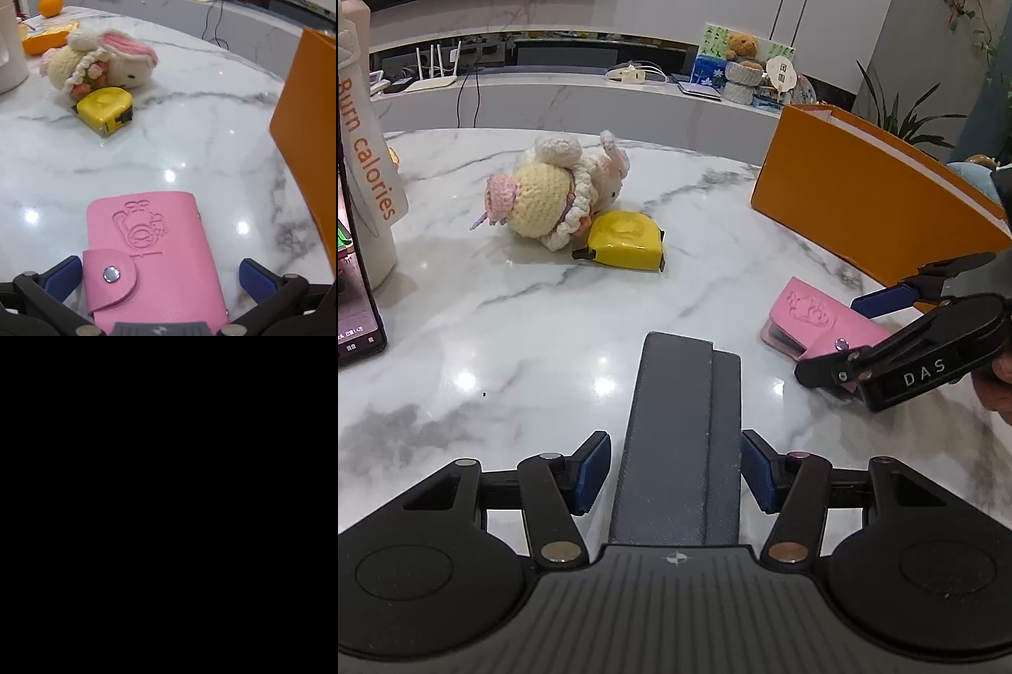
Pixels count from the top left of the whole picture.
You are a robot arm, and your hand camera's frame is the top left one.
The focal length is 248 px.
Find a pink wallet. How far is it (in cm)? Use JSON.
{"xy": [156, 259], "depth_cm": 12.6}
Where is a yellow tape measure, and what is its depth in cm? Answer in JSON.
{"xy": [103, 109], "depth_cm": 21.4}
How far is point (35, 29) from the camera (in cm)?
46.5
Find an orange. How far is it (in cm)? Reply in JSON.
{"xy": [51, 3], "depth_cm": 49.2}
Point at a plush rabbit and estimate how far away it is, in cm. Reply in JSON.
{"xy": [99, 64], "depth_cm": 22.0}
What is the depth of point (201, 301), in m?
0.114
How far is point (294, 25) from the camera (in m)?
0.970
